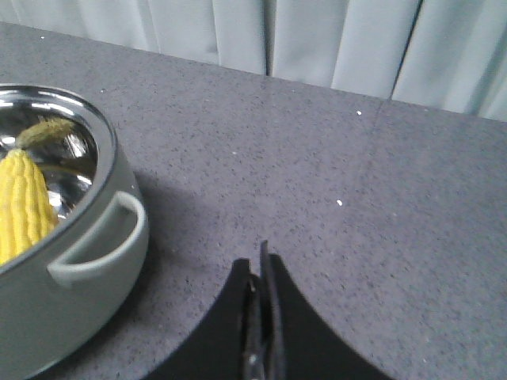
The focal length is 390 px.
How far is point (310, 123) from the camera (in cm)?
54.8
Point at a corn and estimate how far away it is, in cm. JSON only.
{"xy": [27, 215], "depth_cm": 30.0}
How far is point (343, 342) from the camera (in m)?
0.072
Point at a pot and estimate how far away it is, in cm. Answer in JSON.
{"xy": [66, 285], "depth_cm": 25.3}
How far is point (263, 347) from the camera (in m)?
0.103
